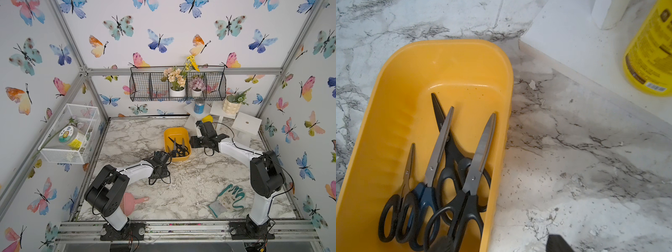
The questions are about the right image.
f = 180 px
**The yellow-orange plastic storage box at (384, 144) closer than 14 cm to the fingertips?
1) No 2) Yes**
1

